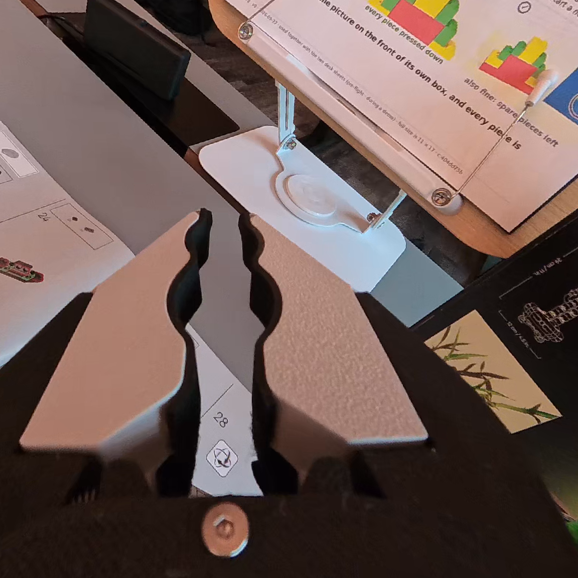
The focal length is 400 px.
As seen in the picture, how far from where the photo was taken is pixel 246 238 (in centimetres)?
12.3

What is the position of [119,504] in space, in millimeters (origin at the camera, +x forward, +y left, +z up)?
(53, 23, -28)

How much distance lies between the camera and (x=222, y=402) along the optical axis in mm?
274

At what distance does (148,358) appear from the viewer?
0.077 meters

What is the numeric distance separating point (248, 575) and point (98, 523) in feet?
0.064

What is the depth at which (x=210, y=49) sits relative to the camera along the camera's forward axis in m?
2.100

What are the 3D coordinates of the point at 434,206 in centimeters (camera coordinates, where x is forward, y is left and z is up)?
(28.1, -9.3, 5.8)

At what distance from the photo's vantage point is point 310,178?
45.7 centimetres

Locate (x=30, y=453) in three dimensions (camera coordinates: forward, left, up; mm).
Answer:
(61, 41, -25)

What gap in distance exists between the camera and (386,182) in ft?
7.058

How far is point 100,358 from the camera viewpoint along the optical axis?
0.247 feet

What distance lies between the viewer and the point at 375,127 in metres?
0.290

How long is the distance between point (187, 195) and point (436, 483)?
341 mm

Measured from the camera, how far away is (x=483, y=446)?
71 millimetres

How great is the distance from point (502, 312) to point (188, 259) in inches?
7.99
